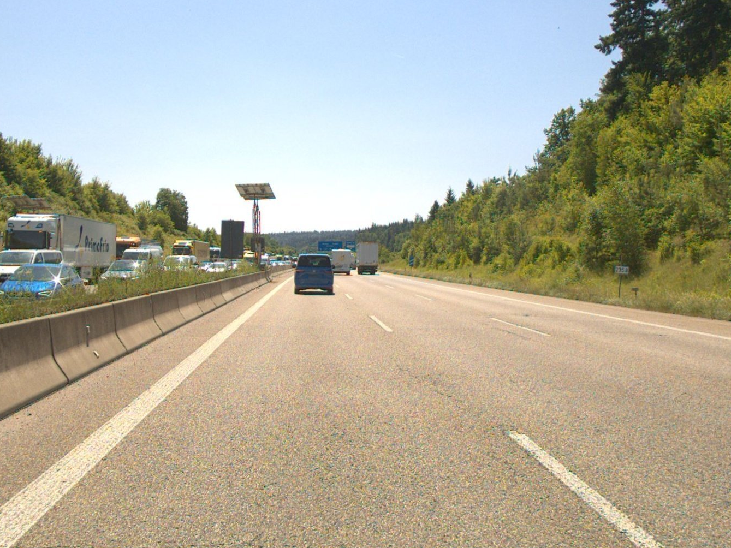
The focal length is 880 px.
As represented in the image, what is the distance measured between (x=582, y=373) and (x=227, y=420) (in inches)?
235

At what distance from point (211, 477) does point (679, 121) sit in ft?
199

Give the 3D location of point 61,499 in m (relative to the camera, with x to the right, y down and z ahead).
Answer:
(-1.93, 1.36, 5.52)

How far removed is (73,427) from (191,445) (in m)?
1.30

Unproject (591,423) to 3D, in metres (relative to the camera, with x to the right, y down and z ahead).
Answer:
(2.15, 1.36, 8.54)

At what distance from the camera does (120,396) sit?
9.70 meters

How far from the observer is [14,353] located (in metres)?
9.12

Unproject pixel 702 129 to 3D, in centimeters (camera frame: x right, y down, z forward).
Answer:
(2116, -868, 5630)

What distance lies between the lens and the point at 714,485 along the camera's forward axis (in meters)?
6.27

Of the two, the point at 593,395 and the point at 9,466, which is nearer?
the point at 9,466

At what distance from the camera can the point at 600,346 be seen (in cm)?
1643

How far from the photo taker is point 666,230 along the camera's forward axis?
49712 mm

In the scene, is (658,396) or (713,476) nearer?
(713,476)

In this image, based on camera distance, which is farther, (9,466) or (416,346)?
(416,346)

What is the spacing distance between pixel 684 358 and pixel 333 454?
928 cm

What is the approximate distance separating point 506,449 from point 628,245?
4329 cm

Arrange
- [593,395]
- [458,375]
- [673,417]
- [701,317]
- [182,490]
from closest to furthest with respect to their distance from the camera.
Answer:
[182,490], [673,417], [593,395], [458,375], [701,317]

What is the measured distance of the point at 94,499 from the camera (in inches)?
217

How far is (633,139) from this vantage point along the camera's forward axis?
236ft

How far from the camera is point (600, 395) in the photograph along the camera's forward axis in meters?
10.3

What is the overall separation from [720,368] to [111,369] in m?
8.70

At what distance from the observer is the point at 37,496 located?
18.2 ft

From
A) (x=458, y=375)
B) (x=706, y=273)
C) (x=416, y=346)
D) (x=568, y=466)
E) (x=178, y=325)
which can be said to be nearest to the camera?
(x=568, y=466)
